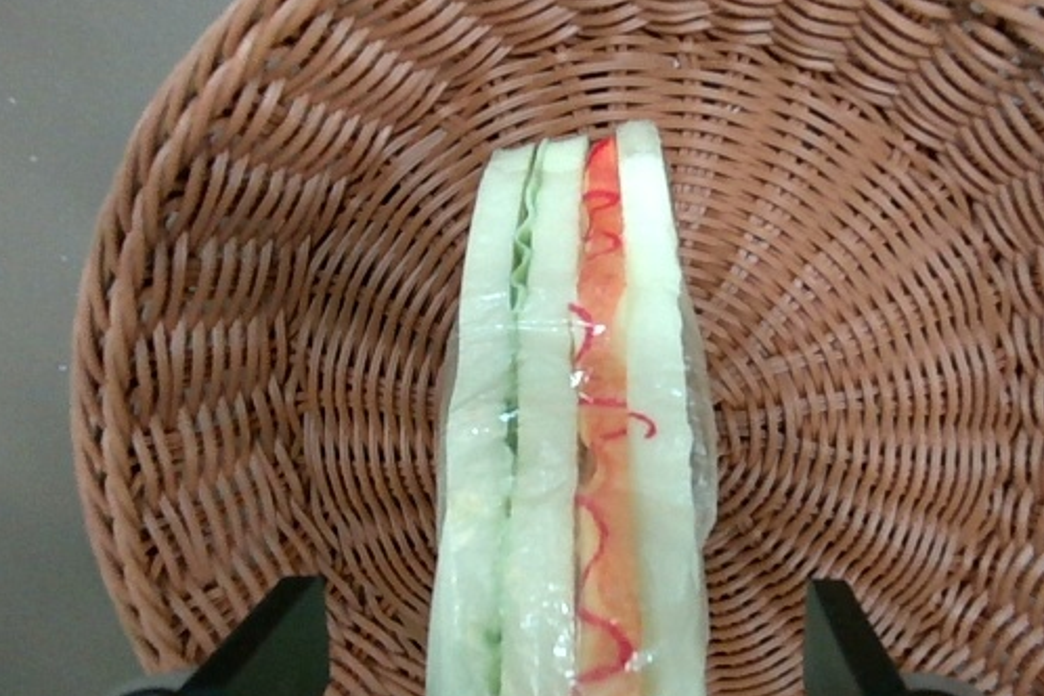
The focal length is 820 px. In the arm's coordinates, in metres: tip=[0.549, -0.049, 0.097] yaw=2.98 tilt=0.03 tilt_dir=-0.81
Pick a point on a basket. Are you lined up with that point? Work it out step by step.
Basket: pixel (963, 237)
Spot straight below the gripper: (572, 592)
Offset right in the image: about 0.107 m
Offset up in the image: about 0.067 m
Image right, in the arm's axes = (cos(yaw), sin(yaw)) = (cos(2.98), sin(2.98)) = (-0.987, 0.161)
Image up, in the arm's axes = (-sin(yaw), cos(yaw)) = (-0.161, -0.987)
Move = offset right * image right + offset up * image up = 0.107 * (-0.987, 0.161) + 0.067 * (-0.161, -0.987) = (-0.116, -0.049) m
New position = tip + move = (0.549, -0.049) + (-0.116, -0.049) = (0.433, -0.098) m
Distance to move = sqrt((-0.116)^2 + (-0.049)^2) = 0.126 m
Lined up (within 0.02 m)? 0.126 >= 0.02, so no
